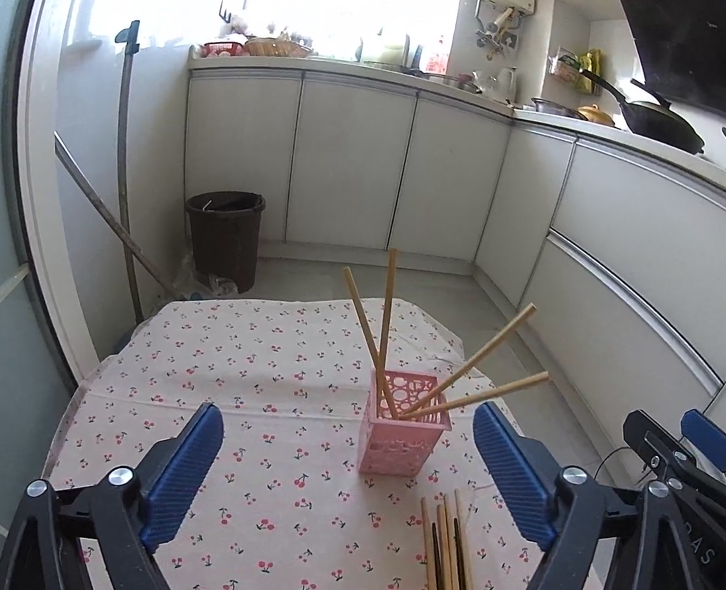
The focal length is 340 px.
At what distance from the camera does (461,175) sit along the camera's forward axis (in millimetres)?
1219

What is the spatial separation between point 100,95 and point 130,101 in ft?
0.508

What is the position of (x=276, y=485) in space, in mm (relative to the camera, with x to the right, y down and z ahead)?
(-89, 197, 301)

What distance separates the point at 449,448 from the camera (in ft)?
1.246

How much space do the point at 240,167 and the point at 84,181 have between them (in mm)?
751

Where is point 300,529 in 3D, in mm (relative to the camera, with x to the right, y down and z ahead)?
(-58, 225, 263)

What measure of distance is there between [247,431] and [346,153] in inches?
39.85

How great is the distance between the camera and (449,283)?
1.389m

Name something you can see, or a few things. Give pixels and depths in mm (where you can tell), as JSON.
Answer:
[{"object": "pink perforated holder", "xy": [401, 429], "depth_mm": 293}, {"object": "bin", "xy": [225, 240], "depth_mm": 928}, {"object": "cherry-print cloth", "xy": [219, 397]}, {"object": "cabinets", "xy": [350, 161], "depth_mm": 1137}, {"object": "desk", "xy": [252, 397], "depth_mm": 399}]

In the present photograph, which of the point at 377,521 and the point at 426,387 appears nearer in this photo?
the point at 377,521

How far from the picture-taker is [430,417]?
331 millimetres

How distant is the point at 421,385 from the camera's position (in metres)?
0.352

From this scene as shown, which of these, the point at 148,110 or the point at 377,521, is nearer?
the point at 377,521

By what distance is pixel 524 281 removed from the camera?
108.3cm

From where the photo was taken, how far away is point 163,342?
45.0 cm

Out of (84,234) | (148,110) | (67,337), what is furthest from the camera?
(148,110)

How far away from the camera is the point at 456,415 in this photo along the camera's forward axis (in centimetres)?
43.1

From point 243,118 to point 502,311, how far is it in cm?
118.5
